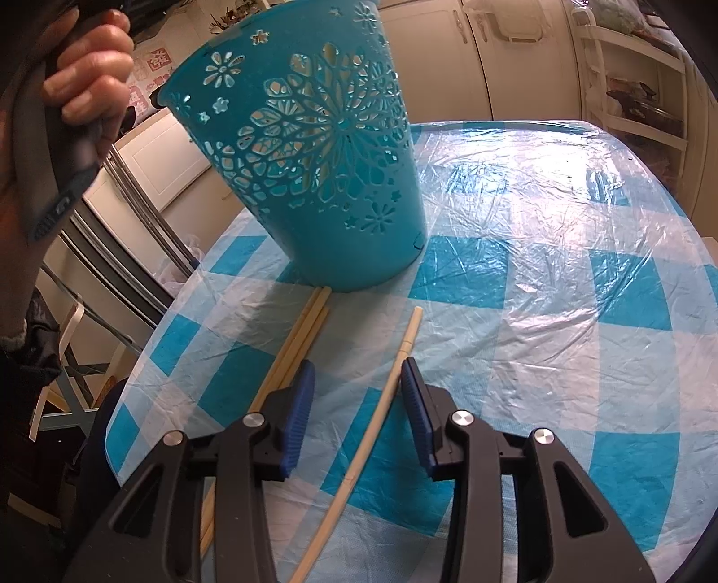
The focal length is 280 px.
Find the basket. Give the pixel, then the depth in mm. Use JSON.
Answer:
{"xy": [323, 171], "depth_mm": 113}

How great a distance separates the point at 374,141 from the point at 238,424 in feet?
0.418

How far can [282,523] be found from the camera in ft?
0.320

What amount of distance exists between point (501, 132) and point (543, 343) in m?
0.273

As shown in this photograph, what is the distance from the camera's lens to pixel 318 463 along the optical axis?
0.379 ft

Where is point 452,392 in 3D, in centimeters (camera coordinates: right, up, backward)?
(4.3, -4.3, -11.8)

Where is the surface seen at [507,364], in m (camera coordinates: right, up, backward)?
(0.071, -0.031, -0.116)

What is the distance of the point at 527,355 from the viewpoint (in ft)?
0.373

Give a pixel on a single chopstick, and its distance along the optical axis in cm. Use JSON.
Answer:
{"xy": [406, 341], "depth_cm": 14.3}

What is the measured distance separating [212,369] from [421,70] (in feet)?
3.767

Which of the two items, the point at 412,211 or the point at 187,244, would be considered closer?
the point at 412,211

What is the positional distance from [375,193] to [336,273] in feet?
0.186

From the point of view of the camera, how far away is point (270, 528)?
0.318 feet

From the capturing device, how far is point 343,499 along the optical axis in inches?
3.92

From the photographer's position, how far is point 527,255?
149 millimetres

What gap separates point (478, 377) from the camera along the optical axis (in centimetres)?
11.8

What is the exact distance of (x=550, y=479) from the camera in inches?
1.89

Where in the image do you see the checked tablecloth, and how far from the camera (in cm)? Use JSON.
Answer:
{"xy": [539, 269], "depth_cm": 14.0}

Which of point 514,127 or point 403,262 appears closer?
point 403,262

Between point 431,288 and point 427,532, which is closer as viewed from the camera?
point 427,532
